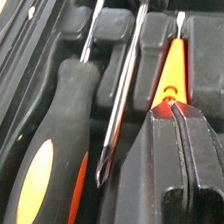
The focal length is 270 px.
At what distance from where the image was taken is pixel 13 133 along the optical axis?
109 millimetres

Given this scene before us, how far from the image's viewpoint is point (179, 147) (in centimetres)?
9.2

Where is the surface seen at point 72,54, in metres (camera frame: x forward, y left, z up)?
(0.131, 0.019, 0.027)

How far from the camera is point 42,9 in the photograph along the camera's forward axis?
0.130 meters

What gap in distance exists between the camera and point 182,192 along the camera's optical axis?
64 millimetres

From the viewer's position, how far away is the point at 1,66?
119 millimetres

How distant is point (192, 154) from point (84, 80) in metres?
0.054

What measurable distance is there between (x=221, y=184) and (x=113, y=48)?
0.078 metres

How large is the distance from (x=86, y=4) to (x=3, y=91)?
6.4 cm

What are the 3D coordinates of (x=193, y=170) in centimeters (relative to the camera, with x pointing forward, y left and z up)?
(7.2, -2.2, -1.6)

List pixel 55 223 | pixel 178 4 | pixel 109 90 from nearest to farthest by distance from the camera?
pixel 55 223, pixel 109 90, pixel 178 4

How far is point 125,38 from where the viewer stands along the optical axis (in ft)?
0.395

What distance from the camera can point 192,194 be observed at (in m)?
0.066

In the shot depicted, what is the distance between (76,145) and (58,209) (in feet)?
0.072

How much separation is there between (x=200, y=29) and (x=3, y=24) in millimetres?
91

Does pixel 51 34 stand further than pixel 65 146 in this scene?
Yes

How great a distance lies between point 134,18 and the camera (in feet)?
0.414

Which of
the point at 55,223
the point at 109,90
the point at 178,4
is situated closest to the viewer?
the point at 55,223

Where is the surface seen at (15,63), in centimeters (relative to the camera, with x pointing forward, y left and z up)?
(11.8, 4.0, 2.1)

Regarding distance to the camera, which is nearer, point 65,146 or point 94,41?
point 65,146

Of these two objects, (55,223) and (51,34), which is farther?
(51,34)

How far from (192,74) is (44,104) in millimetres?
62

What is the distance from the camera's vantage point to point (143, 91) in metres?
0.111
